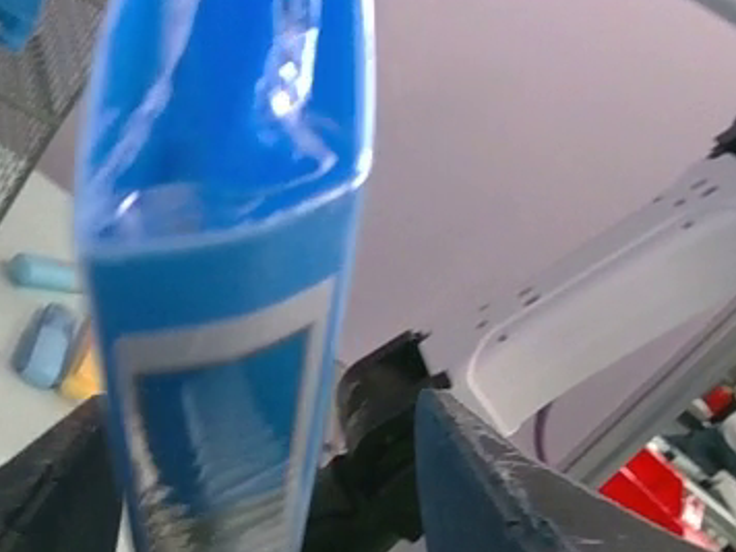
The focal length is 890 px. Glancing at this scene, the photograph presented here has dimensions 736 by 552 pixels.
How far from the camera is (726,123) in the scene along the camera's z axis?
2.536 feet

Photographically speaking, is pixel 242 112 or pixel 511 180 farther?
pixel 511 180

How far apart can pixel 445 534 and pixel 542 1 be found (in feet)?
2.249

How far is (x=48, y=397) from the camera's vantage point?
0.504 m

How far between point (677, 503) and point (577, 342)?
2.129 feet

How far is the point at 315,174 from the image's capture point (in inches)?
2.26

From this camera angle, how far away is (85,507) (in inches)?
4.31

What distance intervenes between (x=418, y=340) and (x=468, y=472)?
40.9 centimetres

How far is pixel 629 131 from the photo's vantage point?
776 millimetres

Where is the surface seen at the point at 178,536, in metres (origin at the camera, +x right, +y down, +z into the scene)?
(-0.019, 0.025, 0.085)

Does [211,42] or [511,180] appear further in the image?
[511,180]

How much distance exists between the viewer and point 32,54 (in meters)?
0.425

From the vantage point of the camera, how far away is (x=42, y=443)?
0.365ft

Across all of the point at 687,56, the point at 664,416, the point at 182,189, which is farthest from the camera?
the point at 664,416

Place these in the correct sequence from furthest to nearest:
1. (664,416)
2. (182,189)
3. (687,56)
(664,416)
(687,56)
(182,189)

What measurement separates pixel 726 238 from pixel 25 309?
414 mm

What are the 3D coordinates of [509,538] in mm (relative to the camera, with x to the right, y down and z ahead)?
(14, 26, 88)

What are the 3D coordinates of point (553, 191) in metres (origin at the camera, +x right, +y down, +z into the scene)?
(0.157, -0.073, 0.793)

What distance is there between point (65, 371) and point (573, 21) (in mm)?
492

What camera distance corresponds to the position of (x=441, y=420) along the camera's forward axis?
12.6 centimetres

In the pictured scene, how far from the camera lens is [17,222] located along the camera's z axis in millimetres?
639

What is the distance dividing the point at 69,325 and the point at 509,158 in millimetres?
408

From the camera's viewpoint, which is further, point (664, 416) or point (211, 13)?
point (664, 416)
